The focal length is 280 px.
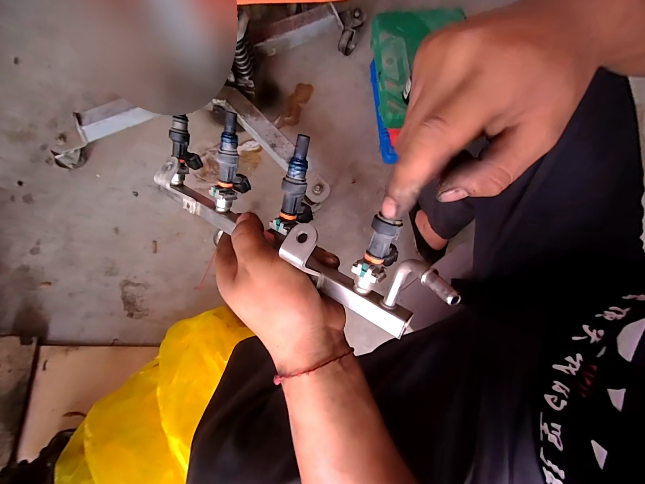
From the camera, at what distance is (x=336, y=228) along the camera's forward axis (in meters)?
0.78

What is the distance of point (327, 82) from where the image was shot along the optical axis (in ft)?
2.98

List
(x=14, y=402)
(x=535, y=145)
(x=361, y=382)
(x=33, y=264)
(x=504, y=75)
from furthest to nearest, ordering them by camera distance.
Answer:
(x=33, y=264) → (x=14, y=402) → (x=361, y=382) → (x=535, y=145) → (x=504, y=75)

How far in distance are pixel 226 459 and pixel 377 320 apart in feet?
0.56

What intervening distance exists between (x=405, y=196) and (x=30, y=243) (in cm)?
107.1

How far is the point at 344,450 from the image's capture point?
0.577 ft

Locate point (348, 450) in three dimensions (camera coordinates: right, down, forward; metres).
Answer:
(0.016, 0.130, 0.177)

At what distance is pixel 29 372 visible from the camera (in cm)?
70.2

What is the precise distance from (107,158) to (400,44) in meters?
0.86

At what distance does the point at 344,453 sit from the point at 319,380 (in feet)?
0.16

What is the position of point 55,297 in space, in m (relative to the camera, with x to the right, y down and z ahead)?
(-0.717, 0.148, 0.762)

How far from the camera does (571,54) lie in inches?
5.10

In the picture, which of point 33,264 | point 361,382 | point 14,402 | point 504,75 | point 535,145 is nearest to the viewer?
point 504,75

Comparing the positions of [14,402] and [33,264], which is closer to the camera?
[14,402]

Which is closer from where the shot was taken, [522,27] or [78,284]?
[522,27]

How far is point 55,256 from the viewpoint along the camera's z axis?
0.78 meters

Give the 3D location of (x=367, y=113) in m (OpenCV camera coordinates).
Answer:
(0.141, -0.405, 0.895)

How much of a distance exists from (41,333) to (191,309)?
39.5cm

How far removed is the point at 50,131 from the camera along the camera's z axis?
2.804ft

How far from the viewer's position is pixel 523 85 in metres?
0.13

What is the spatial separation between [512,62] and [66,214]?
1053 mm

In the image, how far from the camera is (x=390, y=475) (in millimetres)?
195

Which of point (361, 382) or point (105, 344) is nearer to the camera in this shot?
point (361, 382)
